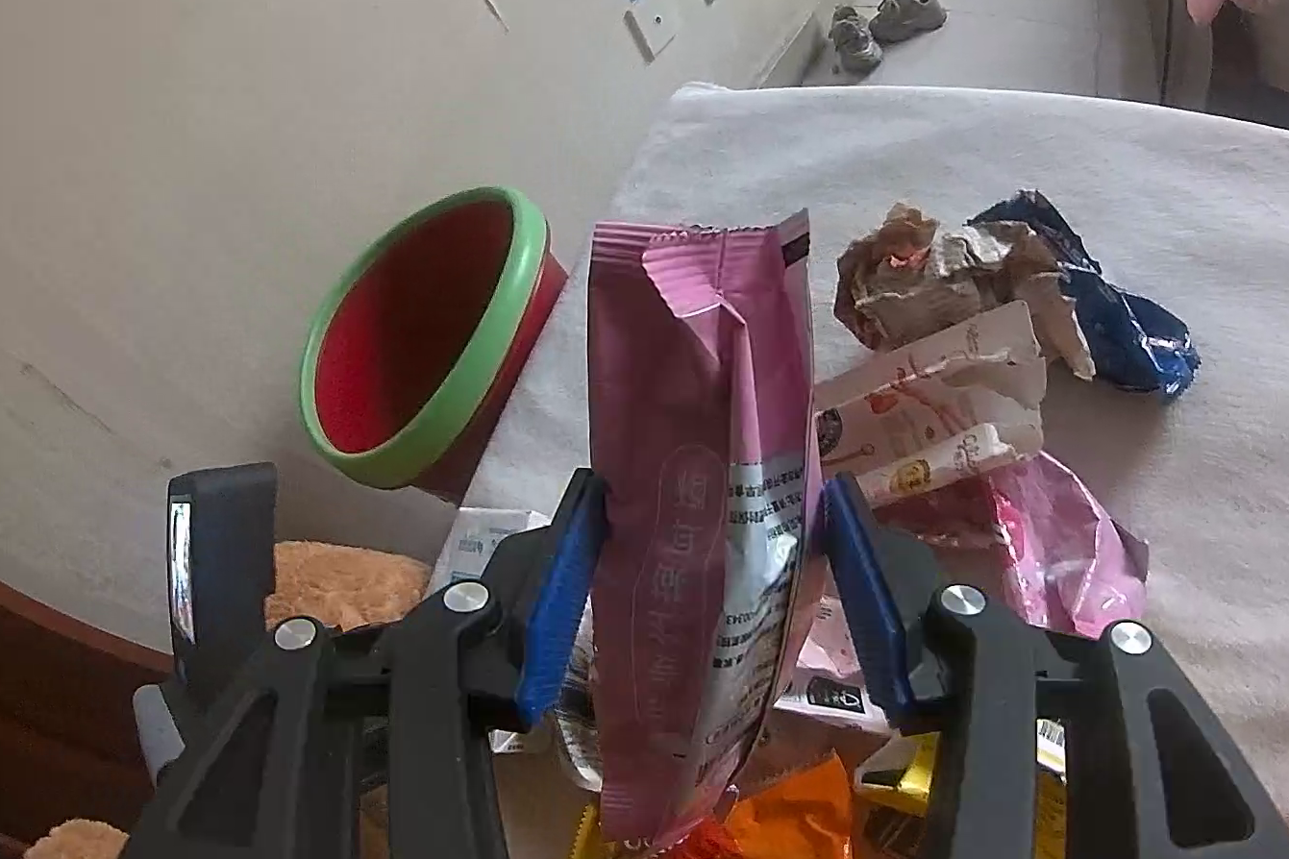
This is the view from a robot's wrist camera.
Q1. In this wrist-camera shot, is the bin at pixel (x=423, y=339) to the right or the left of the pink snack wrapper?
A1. left

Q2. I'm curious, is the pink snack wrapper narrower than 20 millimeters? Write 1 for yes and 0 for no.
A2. 0

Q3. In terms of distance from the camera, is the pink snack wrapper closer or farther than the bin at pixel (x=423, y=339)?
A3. closer

